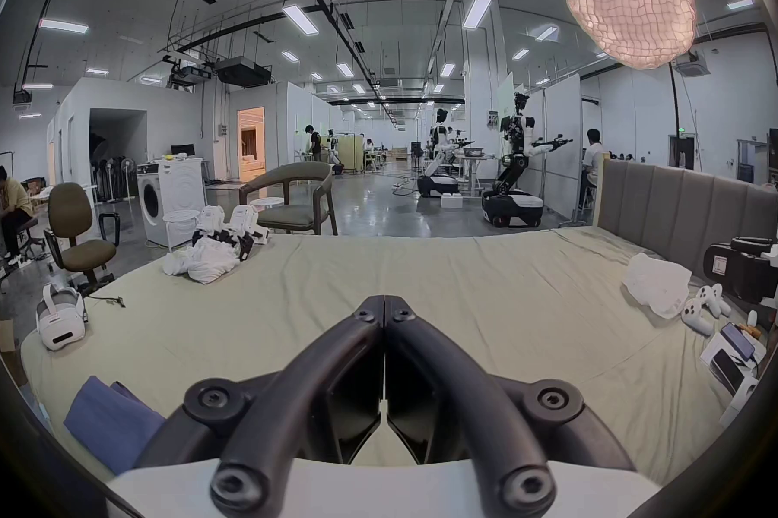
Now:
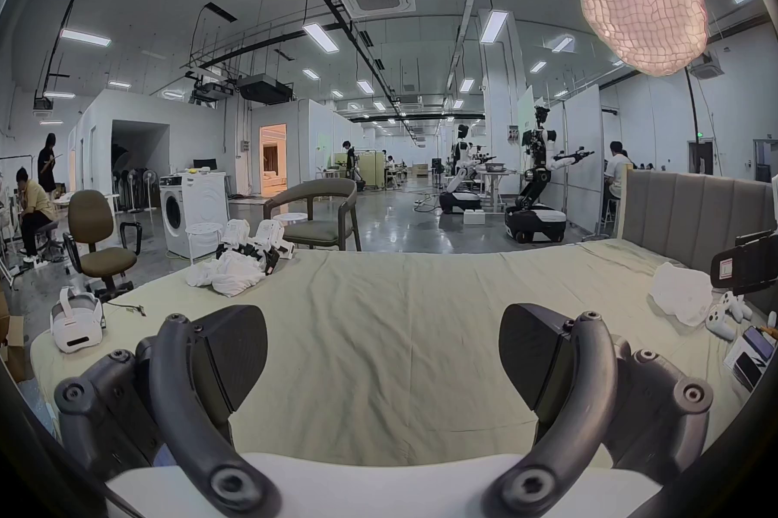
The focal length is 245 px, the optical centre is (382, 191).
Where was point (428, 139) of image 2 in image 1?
[407, 122]
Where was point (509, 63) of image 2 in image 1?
[491, 50]
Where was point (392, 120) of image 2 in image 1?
[371, 103]
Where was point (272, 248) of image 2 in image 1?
[246, 234]
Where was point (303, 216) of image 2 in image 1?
[280, 200]
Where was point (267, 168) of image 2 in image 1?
[246, 152]
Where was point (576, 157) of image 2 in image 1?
[554, 145]
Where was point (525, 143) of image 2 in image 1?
[503, 129]
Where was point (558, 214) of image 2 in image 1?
[535, 199]
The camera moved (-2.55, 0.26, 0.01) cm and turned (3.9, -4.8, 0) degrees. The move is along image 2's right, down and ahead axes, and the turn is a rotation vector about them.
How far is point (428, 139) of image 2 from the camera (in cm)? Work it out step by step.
Match in image 1: (407, 122)
Lens distortion: small
Without the rotation = (407, 122) rotated by (-3.9, 4.8, 0) degrees = (427, 139)
Parallax in x = 427 - 428 = -1 px, too small to triangulate
Estimated depth ≈ 761.0 cm
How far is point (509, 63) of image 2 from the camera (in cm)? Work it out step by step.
Match in image 1: (491, 50)
Lens distortion: too large to triangulate
Estimated depth ≈ 521.8 cm
